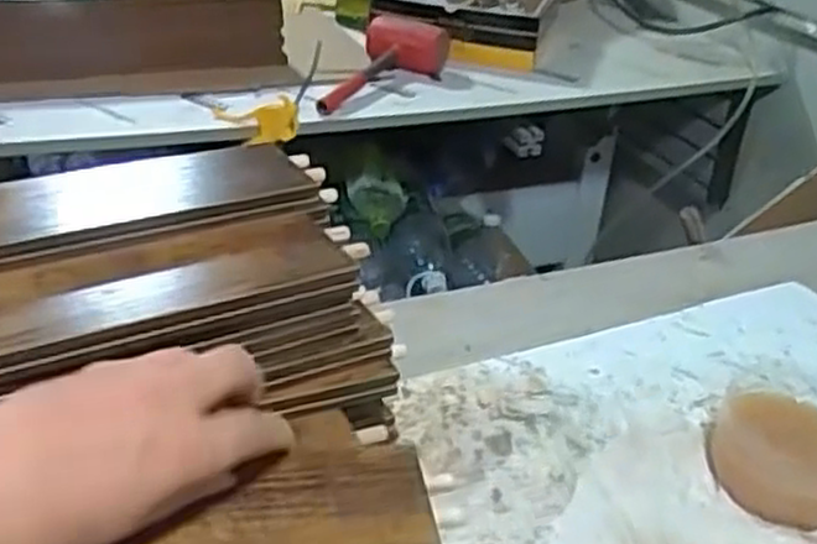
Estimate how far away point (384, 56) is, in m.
1.409
